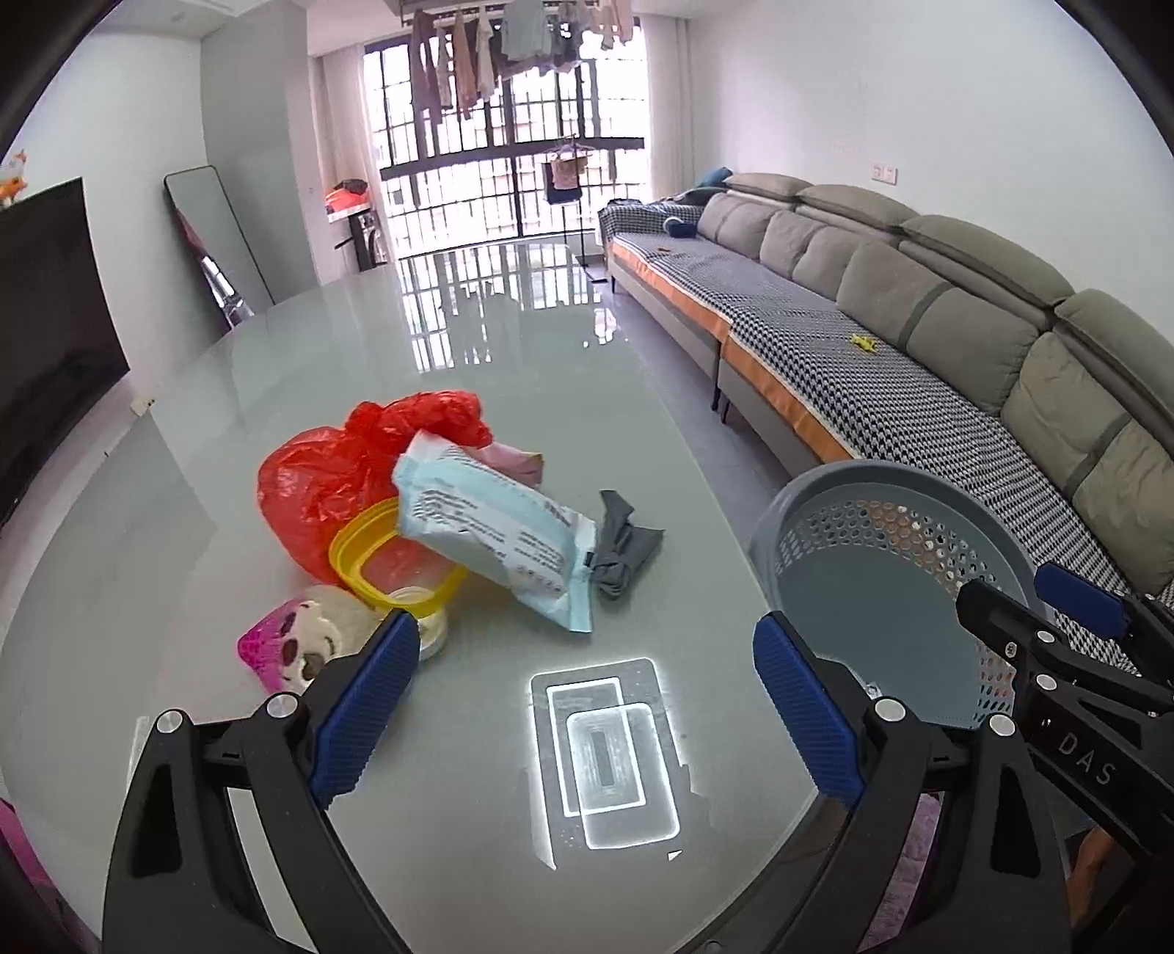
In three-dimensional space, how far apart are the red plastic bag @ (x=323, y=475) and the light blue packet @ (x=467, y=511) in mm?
about 101 mm
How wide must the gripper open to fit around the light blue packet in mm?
about 46 mm
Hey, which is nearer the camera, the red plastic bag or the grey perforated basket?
the red plastic bag
